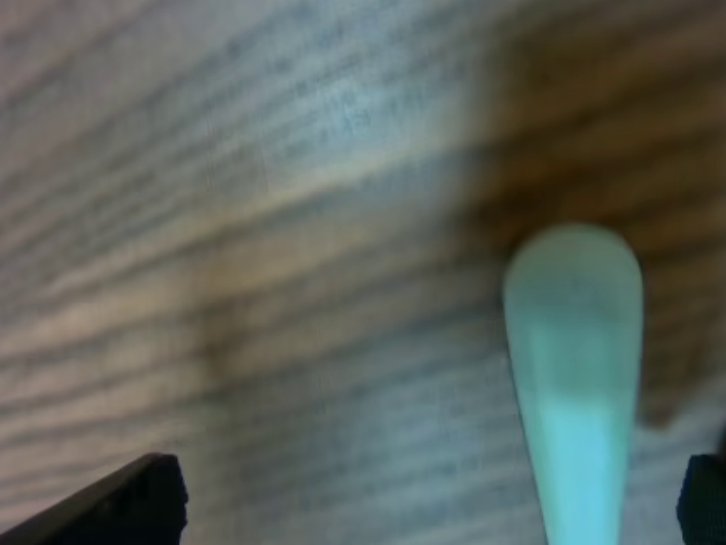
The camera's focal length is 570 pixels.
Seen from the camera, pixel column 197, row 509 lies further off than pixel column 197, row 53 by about 0.037 meters.
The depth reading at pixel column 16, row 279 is 0.114 meters.
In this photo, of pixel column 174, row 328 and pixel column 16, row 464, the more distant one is pixel column 16, row 464.
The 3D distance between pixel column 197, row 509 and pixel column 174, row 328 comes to 0.045 meters.
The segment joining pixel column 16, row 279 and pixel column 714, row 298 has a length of 0.127 meters.
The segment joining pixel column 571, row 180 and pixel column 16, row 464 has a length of 0.131 meters.
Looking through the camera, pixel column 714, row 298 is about 0.090 meters away.
